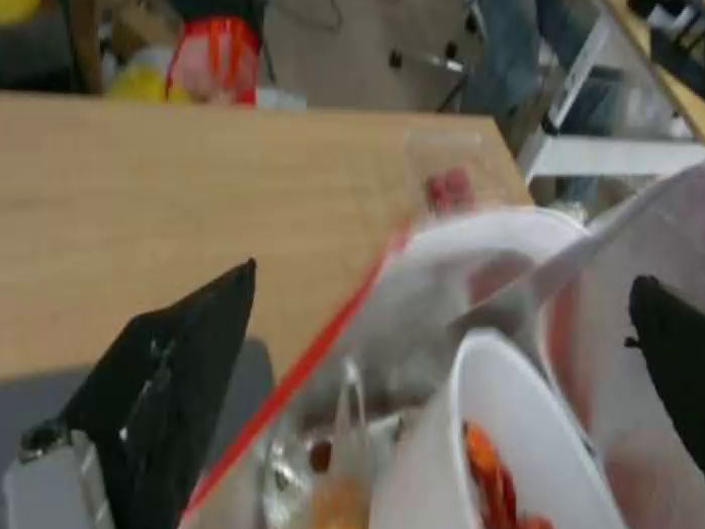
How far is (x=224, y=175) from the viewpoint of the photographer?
0.569 meters

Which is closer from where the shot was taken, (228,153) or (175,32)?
(228,153)

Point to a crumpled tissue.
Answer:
(405, 300)

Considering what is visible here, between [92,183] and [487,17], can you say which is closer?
[92,183]

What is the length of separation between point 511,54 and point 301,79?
816 millimetres

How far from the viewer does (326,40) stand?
216.5cm

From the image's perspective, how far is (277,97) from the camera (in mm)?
1868

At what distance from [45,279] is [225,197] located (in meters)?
0.176

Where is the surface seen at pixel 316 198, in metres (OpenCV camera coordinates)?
(-0.041, -0.058, 0.589)

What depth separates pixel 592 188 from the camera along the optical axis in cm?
194.5

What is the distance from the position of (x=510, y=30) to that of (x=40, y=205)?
59.12 inches

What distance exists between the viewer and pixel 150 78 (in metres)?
1.291

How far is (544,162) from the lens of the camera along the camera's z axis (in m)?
1.687

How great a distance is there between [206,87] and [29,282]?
1.139 metres

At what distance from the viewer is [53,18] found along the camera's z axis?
0.794 m

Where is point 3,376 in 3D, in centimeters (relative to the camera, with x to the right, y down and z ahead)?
(-26.9, 6.6, 40.4)

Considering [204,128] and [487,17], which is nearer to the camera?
[204,128]

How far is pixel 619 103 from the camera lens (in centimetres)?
190.7
